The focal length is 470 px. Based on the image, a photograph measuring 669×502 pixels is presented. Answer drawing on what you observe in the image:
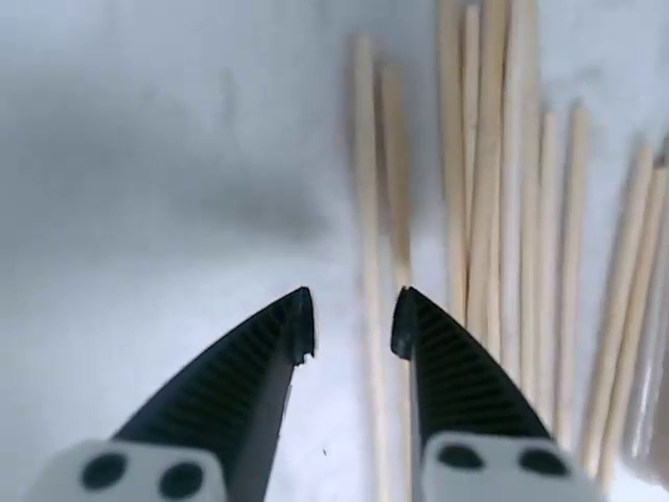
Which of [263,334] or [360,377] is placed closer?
[263,334]

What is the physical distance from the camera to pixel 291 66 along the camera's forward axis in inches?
5.56

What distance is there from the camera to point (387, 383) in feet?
0.537

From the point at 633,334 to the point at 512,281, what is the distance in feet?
0.171

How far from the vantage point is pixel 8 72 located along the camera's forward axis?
13.0cm

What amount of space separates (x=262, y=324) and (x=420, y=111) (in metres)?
0.083

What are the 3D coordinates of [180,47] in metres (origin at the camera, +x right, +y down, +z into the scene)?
(-0.047, -0.058, 0.136)

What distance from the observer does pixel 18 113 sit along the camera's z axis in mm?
132

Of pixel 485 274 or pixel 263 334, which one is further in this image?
pixel 485 274

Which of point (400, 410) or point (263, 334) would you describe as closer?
point (263, 334)

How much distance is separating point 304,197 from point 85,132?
0.215 feet

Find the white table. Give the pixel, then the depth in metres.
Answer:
(158, 158), 0.140 metres

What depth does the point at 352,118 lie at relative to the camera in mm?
146

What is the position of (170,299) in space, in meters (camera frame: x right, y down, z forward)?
(-0.055, 0.015, 0.148)

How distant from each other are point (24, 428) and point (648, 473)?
22.5 cm

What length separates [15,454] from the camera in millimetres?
148

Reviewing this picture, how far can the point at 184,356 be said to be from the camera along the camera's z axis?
0.152 metres

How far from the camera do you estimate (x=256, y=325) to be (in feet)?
0.388
